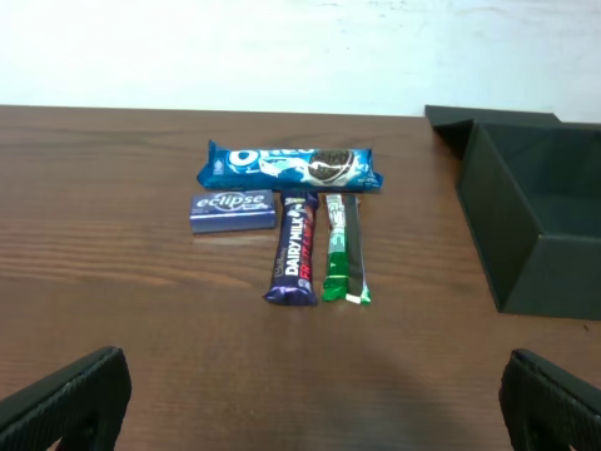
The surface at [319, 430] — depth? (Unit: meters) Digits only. 0.242
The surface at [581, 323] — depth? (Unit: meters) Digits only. 0.303
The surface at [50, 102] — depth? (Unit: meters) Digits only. 0.643
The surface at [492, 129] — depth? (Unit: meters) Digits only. 0.396
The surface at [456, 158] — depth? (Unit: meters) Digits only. 0.511
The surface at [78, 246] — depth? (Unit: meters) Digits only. 0.372
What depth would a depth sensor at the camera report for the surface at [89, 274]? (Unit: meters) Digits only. 0.343
